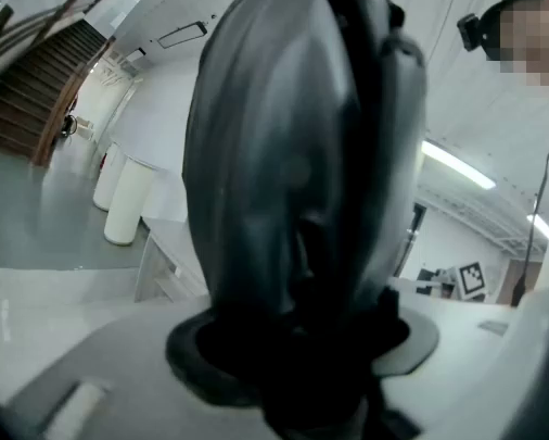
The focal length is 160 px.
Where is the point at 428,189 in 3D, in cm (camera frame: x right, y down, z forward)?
(308.8, -56.3, 243.6)

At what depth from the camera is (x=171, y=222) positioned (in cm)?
119.5

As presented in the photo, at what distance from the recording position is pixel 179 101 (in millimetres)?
1726

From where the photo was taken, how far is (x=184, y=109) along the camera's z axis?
1.66m

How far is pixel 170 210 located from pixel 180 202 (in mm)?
156

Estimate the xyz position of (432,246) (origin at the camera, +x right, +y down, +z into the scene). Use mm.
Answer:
(3372, 655, 2602)

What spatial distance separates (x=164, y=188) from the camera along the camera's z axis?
1.60 metres

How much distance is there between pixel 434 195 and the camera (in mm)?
2436

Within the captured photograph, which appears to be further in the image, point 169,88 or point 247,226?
point 169,88

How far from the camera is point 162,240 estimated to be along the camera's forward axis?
91.2 cm

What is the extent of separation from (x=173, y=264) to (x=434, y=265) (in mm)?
4488

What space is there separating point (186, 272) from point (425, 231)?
4.16 meters

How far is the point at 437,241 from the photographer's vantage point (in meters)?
2.56

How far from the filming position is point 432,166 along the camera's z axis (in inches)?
70.91

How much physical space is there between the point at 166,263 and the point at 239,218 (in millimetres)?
1493

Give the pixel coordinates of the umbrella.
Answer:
(302, 168)
